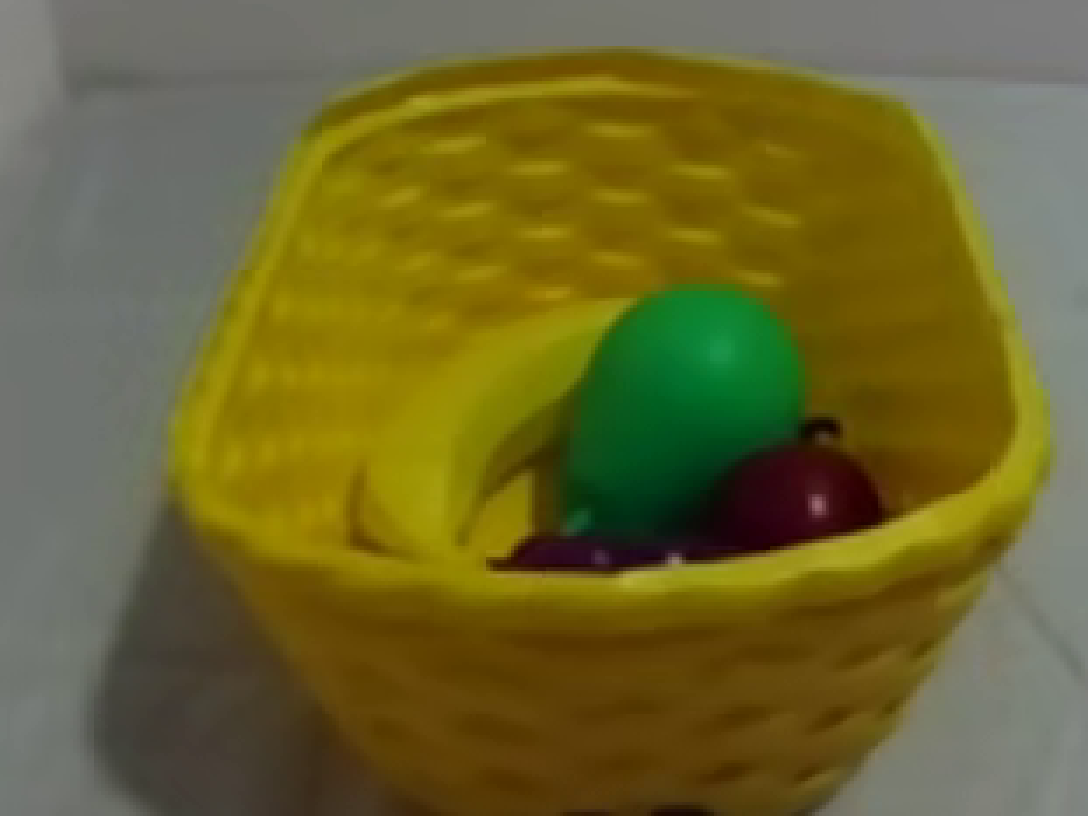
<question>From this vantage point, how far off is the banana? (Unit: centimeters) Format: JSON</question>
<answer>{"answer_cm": 39.7}</answer>
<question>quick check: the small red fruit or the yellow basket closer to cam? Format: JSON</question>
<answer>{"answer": "yellow basket"}</answer>
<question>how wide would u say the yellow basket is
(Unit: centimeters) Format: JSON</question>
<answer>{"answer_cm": 17.8}</answer>
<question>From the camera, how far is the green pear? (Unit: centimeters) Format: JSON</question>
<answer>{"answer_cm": 35.8}</answer>
